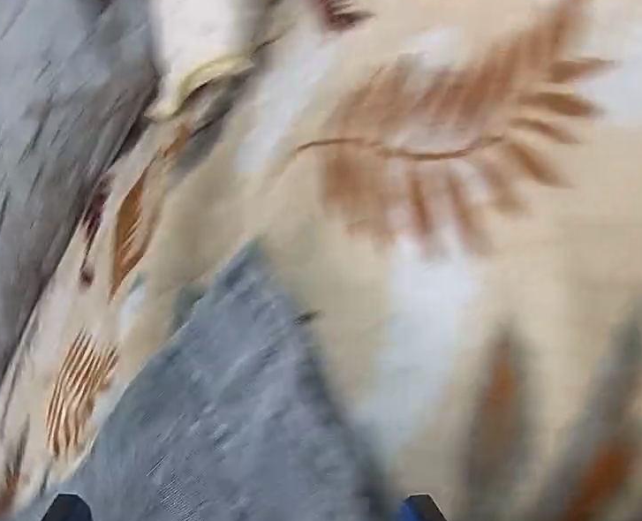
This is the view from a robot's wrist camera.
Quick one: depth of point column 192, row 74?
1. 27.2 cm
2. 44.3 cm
2
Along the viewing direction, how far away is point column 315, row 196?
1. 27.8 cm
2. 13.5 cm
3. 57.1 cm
1
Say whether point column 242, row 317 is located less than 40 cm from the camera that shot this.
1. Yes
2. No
1
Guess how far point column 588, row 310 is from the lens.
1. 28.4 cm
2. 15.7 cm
2
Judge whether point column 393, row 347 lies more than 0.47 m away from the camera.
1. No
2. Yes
1
